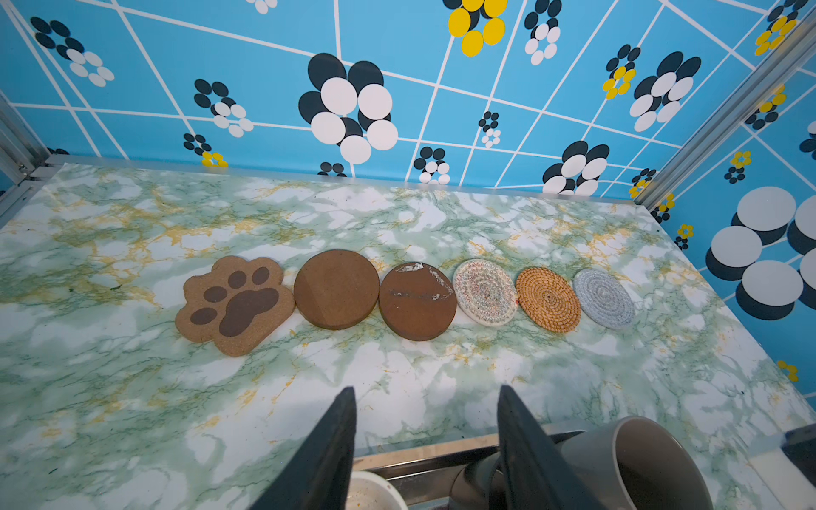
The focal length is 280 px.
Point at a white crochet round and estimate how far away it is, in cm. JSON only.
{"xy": [485, 292], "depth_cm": 43.0}
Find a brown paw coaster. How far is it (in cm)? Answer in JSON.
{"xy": [234, 304], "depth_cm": 33.9}
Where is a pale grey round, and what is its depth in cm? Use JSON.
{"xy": [604, 298], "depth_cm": 47.4}
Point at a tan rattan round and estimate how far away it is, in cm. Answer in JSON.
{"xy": [548, 298], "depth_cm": 45.0}
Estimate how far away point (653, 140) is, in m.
0.624
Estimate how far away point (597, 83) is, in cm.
51.3
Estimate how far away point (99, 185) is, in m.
0.404
